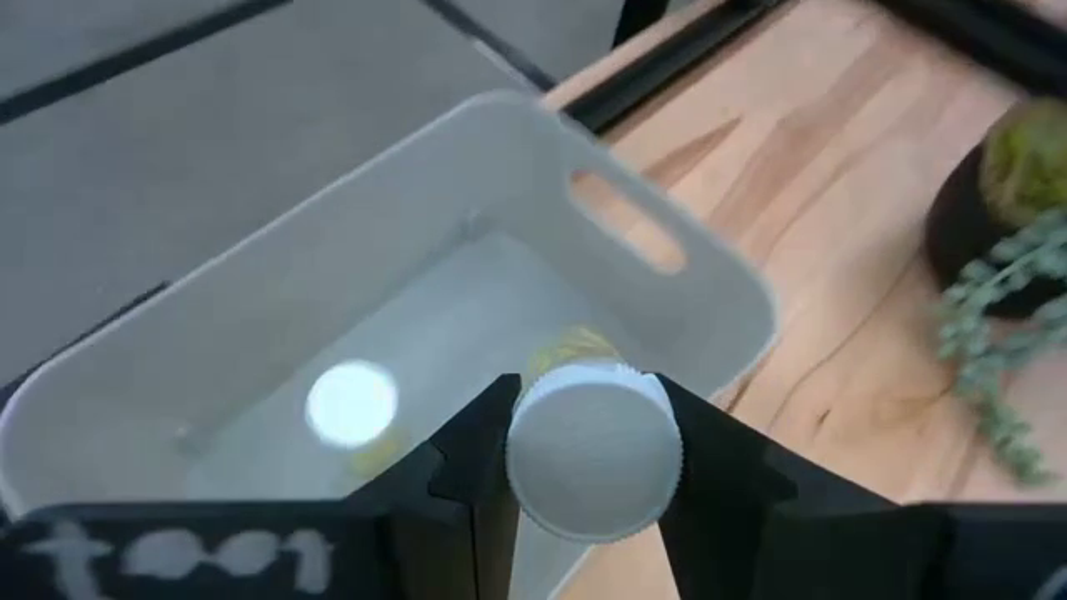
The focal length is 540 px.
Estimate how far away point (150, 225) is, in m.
1.126
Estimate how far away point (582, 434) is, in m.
0.075
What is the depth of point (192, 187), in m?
1.181
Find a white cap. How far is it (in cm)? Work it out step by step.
Pixel: (594, 439)
Edge pixels: (593, 364), (593, 542)
Size in the image = 542 - 364 = 178 px
True size ≈ 2.6 cm
Distance = focal length · true size / size in the image = 540 · 2.6 / 178 = 7.9 cm
